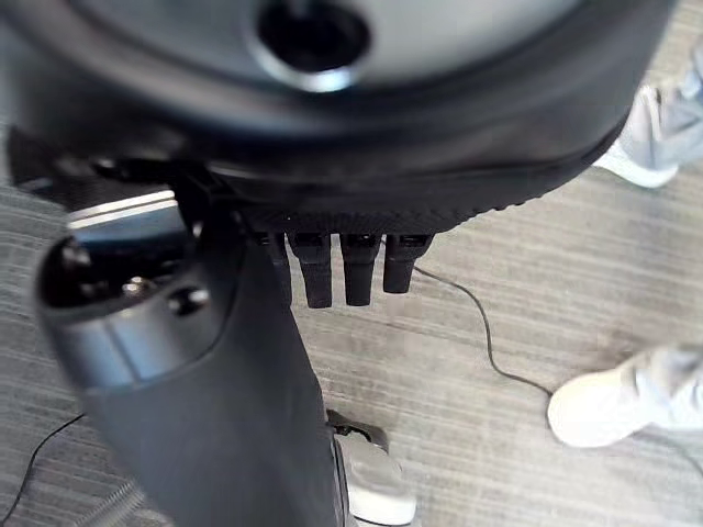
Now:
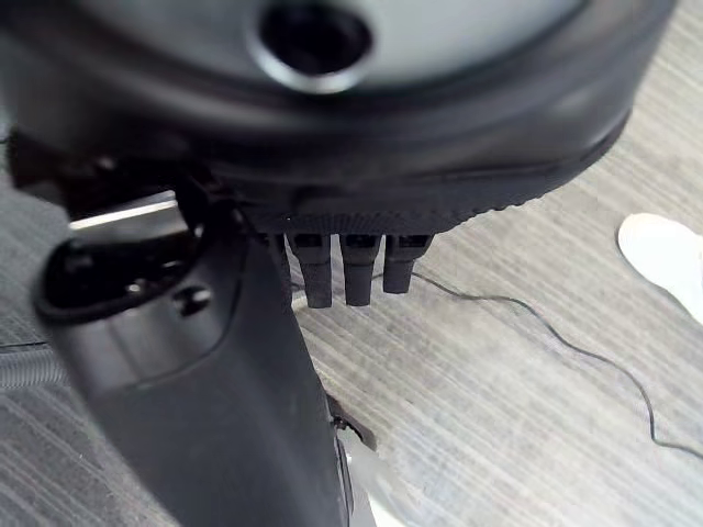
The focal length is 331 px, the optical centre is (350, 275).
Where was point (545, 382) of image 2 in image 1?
[493, 377]
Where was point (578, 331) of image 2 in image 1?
[505, 314]
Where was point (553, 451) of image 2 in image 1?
[526, 440]
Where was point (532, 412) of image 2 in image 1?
[492, 410]
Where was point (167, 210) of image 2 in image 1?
moved
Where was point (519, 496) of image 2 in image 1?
[512, 497]
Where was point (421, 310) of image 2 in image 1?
[356, 356]
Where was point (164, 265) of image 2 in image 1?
on the gripper
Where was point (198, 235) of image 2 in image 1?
on the gripper
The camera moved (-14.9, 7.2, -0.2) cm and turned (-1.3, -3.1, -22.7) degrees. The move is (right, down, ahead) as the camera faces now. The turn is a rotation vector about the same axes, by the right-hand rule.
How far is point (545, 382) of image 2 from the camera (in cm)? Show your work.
Match in image 1: (493, 377)
Lens distortion: small
Corrected for the turn = (493, 377) rotated by (1.3, 3.1, 22.7) degrees = (463, 422)
Parallax in x = 463 - 545 = -82 px
Pixels from centre = 463 - 350 = 113 px
Depth = (focal length * move right - pixels from centre * move ahead) / parallax = (331 * (-14.9) - 113 * (-0.2)) / (-82) = (-4931.9 - (-22.6)) / (-82) = -4909.3 / (-82) = 59.9 cm
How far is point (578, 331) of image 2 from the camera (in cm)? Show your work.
Match in image 1: (505, 314)
Lens distortion: small
Corrected for the turn = (505, 314) rotated by (1.3, 3.1, 22.7) degrees = (500, 369)
Parallax in x = 500 - 578 = -78 px
Pixels from centre = 500 - 350 = 150 px
Depth = (focal length * move right - pixels from centre * move ahead) / parallax = (331 * (-14.9) - 150 * (-0.2)) / (-78) = (-4931.9 - (-30)) / (-78) = -4901.9 / (-78) = 62.8 cm
